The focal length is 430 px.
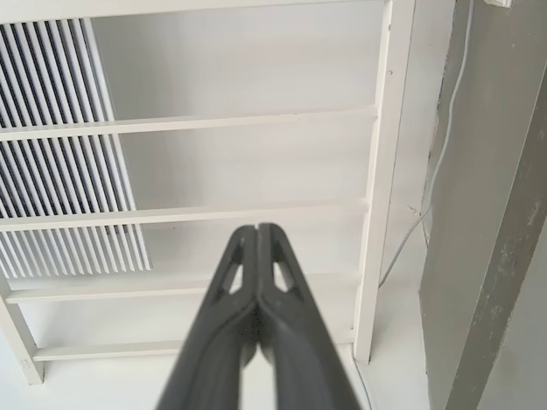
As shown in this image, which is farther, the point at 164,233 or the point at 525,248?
the point at 164,233

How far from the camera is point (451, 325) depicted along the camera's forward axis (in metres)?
0.95

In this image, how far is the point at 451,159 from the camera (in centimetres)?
91.1

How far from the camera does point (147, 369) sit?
42.48 inches

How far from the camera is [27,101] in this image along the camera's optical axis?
764mm

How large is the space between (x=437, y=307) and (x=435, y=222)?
0.651 ft

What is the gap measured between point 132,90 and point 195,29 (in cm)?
20.1

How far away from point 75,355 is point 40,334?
118 mm

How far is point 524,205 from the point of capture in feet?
2.36

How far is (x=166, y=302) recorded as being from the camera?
110.3cm

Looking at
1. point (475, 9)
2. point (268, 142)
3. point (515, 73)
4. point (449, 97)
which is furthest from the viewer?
point (268, 142)

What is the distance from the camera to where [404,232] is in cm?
112.5

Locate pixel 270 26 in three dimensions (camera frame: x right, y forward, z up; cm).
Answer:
(-0.7, 91.2, 37.8)

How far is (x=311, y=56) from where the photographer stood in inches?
37.43

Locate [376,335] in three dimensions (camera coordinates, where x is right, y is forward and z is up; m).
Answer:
(0.260, 1.114, -0.332)

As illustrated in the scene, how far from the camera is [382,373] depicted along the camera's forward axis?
1.10 m

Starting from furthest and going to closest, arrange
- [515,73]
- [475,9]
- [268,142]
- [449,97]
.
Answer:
1. [268,142]
2. [449,97]
3. [475,9]
4. [515,73]

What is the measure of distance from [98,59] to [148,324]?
26.24 inches

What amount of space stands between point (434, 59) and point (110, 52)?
27.63 inches

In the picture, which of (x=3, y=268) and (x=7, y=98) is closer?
(x=7, y=98)

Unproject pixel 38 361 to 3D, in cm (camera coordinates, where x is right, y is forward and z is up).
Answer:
(-59.4, 104.4, -39.8)

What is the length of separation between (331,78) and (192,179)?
1.368 ft

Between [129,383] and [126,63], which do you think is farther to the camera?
[129,383]
